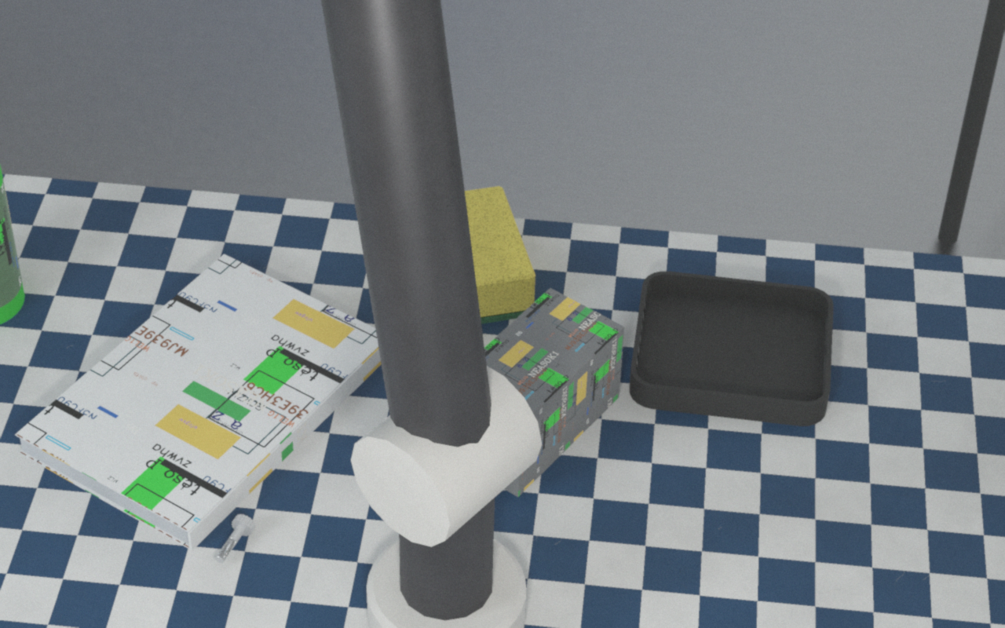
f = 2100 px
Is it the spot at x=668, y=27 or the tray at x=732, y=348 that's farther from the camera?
spot at x=668, y=27

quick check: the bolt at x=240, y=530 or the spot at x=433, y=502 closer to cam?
spot at x=433, y=502

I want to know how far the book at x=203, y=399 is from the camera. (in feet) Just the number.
4.6

